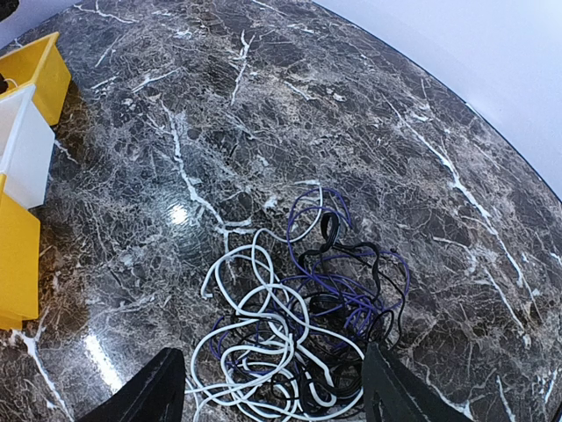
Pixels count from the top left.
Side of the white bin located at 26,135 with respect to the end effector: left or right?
Left, no doubt.

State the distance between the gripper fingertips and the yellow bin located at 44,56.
I estimate 402 mm.

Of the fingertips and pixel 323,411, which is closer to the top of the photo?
The fingertips are nearer the top of the photo than pixel 323,411.

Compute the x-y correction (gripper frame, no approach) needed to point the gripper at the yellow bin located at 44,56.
Go 279 mm left and 145 mm up.

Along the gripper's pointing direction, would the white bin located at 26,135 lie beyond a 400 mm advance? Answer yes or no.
No.

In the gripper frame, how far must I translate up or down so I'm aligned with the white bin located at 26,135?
58 mm up relative to the gripper axis.

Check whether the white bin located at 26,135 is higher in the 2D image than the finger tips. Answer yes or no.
Yes.

